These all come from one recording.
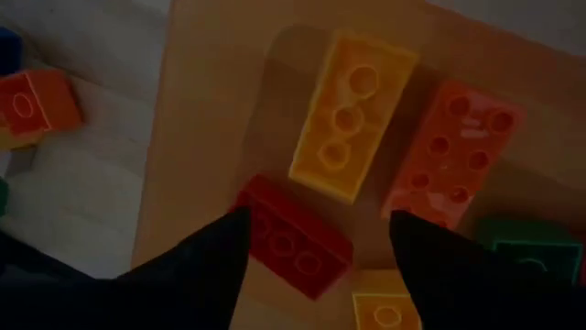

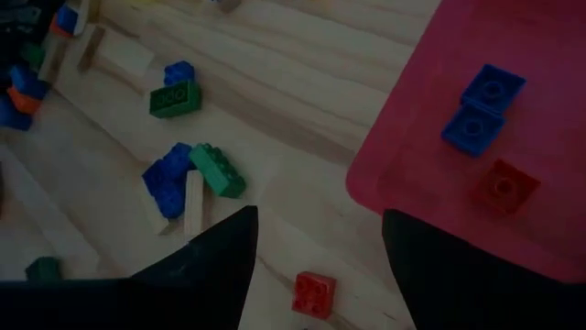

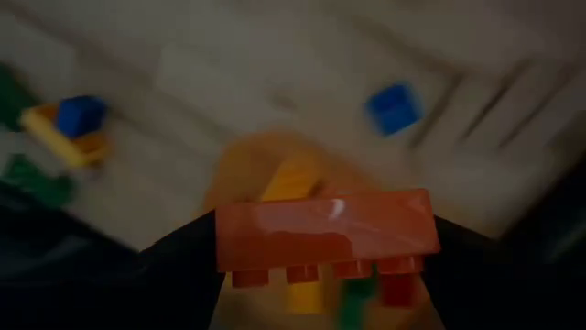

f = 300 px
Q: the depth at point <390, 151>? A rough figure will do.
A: 26 centimetres
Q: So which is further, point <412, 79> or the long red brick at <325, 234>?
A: point <412, 79>
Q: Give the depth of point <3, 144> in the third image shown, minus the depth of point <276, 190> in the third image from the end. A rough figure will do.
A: 16 centimetres
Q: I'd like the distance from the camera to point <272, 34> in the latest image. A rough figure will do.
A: 24 centimetres
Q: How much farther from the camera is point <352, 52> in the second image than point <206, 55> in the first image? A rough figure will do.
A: 16 centimetres
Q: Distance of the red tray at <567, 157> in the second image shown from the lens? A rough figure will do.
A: 22 centimetres
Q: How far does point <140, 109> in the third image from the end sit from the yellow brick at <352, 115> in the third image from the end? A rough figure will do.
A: 12 centimetres
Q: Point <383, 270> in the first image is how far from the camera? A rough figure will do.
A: 16 centimetres
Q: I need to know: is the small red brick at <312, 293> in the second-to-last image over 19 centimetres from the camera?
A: yes
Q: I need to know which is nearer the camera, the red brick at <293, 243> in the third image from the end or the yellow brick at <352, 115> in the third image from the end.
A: the yellow brick
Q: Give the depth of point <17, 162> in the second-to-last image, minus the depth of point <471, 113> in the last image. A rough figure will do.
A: 29 centimetres
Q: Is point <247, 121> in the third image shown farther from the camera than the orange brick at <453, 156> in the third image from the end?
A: yes
